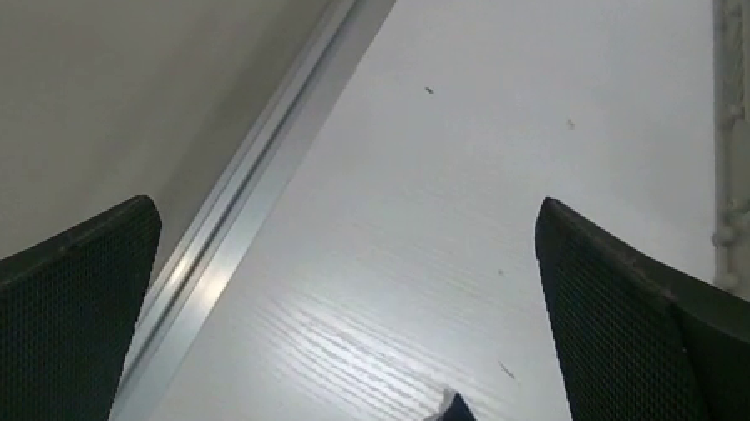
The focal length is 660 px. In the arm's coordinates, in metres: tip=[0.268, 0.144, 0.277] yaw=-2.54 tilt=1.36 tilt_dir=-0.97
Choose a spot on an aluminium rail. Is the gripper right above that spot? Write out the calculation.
Aluminium rail: pixel (319, 79)
Where the gripper would land: (370, 370)
Offset right in the picture ≈ -0.039 m
Offset up in the picture ≈ 0.209 m
Picture right, in the arm's axes = (cos(yaw), sin(yaw)) = (cos(-2.54), sin(-2.54)) = (-0.824, -0.566)
Picture up, in the arm's axes = (-sin(yaw), cos(yaw)) = (0.566, -0.824)
Move = offset right * picture right + offset up * picture up = -0.039 * (-0.824, -0.566) + 0.209 * (0.566, -0.824) = (0.150, -0.150) m
New position = tip + move = (0.268, 0.144) + (0.150, -0.150) = (0.418, -0.006) m
Length of the move = sqrt(0.150^2 + (-0.150)^2) = 0.212 m
Lined up (within 0.02 m)? 0.212 >= 0.02, so no
